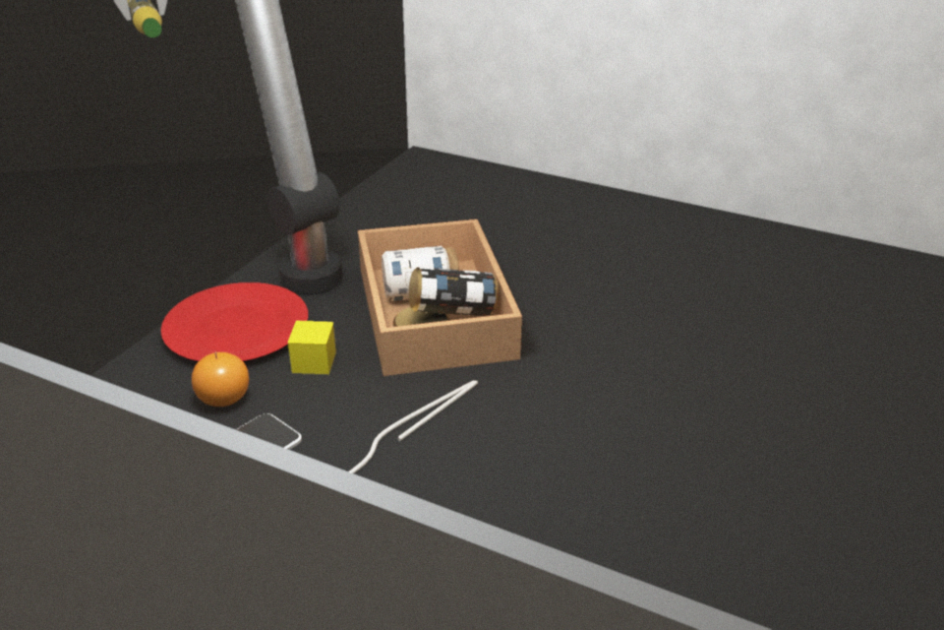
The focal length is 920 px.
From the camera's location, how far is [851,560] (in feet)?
3.360

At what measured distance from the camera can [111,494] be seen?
81.6cm

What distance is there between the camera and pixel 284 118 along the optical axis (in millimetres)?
1361

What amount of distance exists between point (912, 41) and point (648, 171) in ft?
1.644

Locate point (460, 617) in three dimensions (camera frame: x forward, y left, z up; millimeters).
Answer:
(668, 8, -220)

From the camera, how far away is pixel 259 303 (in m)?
1.449

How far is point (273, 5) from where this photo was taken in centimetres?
130.9

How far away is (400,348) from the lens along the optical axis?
1284 millimetres

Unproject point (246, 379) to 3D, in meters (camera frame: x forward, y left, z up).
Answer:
(1.232, 0.303, -0.086)

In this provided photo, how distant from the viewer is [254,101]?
12.386 ft

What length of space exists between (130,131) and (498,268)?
2.835m

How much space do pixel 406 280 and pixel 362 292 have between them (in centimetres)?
10.7

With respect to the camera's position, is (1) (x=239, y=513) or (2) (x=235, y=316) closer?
(1) (x=239, y=513)

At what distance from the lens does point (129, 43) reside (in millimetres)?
3569

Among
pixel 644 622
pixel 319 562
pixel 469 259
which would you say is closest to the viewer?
pixel 644 622

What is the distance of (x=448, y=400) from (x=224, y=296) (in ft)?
1.429

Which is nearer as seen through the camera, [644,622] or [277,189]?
[644,622]
